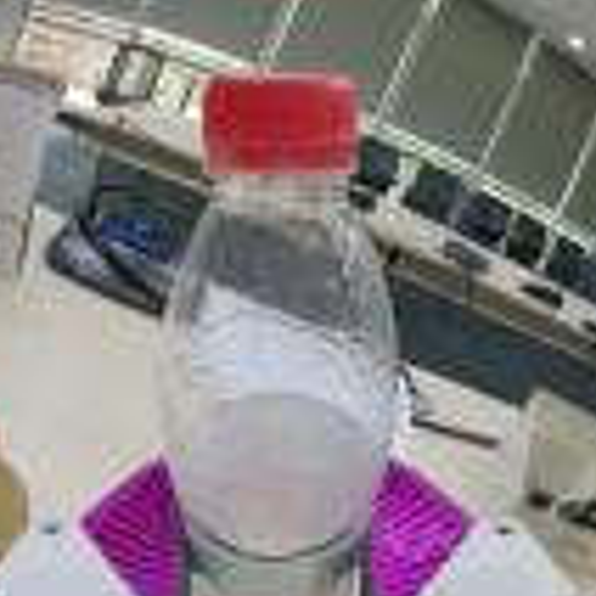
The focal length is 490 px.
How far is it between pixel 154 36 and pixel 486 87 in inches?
141.73

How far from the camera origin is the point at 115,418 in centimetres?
40.4

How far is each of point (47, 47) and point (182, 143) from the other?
3.846 m

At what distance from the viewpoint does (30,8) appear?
3.849 meters

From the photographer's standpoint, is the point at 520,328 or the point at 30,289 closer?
the point at 30,289

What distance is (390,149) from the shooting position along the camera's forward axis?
4.574m

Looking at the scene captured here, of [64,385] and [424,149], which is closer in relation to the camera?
[64,385]

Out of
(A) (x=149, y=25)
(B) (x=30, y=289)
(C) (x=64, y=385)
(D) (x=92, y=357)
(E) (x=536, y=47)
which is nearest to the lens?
(C) (x=64, y=385)

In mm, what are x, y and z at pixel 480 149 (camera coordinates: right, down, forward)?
(2078, -1650, 5102)

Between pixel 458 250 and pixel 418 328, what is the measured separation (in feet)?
1.136

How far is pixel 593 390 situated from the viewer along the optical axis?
206.8 centimetres

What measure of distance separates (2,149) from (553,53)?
5.994 meters

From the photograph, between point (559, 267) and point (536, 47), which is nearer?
point (536, 47)

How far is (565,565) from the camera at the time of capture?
435 millimetres

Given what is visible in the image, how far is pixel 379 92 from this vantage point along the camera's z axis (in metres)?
4.782

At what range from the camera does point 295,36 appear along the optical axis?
4.464 metres

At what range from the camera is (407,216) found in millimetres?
2295

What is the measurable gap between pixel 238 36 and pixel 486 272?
384.4 centimetres

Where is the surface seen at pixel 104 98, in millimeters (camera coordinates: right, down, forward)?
(-1686, -1714, 3780)

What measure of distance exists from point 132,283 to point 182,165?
1189 mm

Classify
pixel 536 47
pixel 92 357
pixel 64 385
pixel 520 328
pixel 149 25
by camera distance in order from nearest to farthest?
pixel 64 385 < pixel 92 357 < pixel 520 328 < pixel 149 25 < pixel 536 47

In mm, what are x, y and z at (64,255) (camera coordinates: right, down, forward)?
(-301, -51, 583)

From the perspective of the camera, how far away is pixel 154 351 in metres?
0.521
